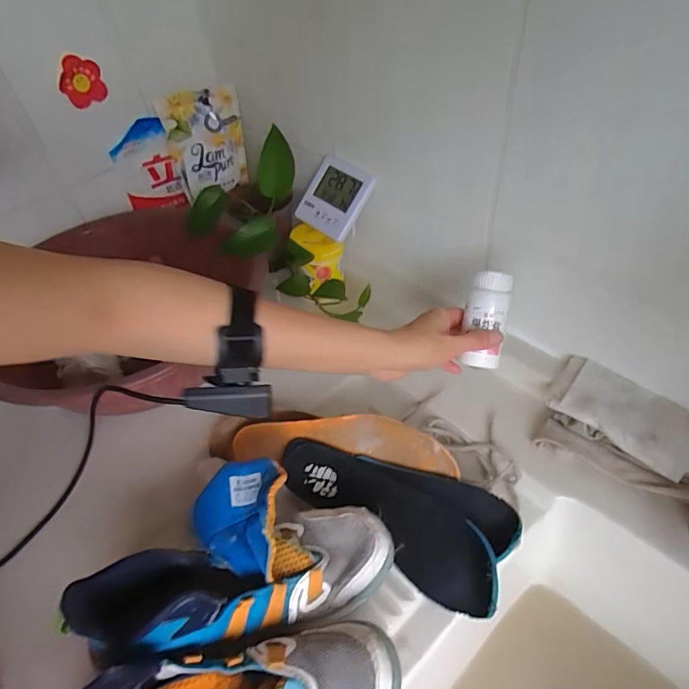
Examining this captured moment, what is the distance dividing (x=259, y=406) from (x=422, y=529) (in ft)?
0.65

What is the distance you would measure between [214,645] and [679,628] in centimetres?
42.9

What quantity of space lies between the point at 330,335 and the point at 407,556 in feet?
0.73

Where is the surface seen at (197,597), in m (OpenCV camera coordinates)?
(-0.095, 0.166, 0.304)

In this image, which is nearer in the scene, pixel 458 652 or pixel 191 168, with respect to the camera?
pixel 458 652

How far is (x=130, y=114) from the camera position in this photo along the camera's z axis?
73.2 cm

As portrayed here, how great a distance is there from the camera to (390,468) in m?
0.47

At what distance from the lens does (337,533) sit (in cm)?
40.2

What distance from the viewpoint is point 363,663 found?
31.3cm

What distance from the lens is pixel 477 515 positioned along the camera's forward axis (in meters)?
0.43

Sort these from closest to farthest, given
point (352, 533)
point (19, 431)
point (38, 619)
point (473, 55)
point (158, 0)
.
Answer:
point (352, 533)
point (38, 619)
point (473, 55)
point (158, 0)
point (19, 431)

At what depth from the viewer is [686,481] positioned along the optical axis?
44.1 centimetres

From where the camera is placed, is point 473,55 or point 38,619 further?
point 473,55

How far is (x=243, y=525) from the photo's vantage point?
39.0 cm

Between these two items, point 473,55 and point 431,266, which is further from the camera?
point 431,266

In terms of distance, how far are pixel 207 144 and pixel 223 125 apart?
1.59 inches

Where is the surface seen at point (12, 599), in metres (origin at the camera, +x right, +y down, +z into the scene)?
(-0.316, 0.245, 0.450)

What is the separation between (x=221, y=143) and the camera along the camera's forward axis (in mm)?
772

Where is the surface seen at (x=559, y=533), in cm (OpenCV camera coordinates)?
(22.2, 19.6, 47.8)

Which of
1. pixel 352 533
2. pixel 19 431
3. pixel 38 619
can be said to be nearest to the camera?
pixel 352 533

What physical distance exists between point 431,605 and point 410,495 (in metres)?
0.10

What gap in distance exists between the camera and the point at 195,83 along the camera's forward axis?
68.2 cm

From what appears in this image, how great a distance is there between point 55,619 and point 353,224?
558mm
